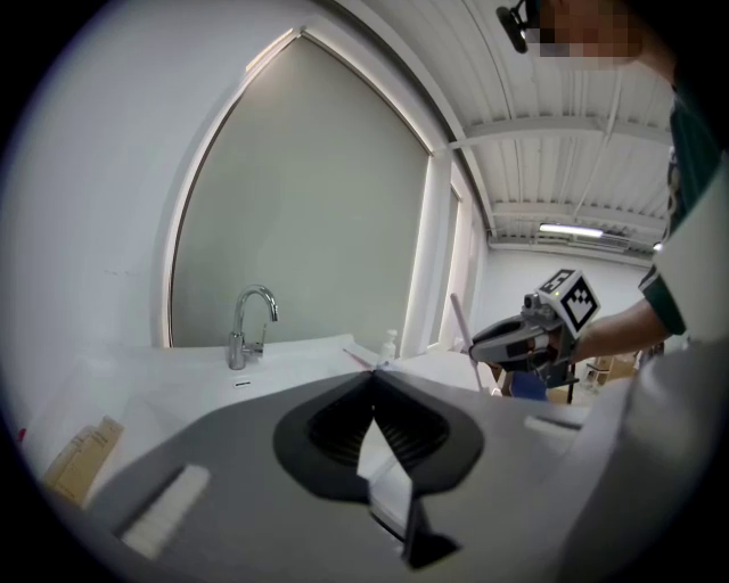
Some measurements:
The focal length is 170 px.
Estimate how far from the lens pixel (493,314) is.
Answer: By my estimate, pixel (493,314) is 3.33 m from the camera.
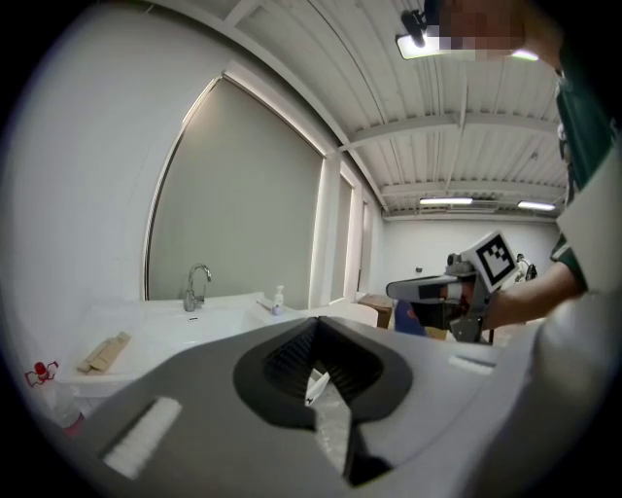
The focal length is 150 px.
Estimate how far from the lens pixel (226,297) is.
Answer: By my estimate, pixel (226,297) is 0.82 m from the camera.
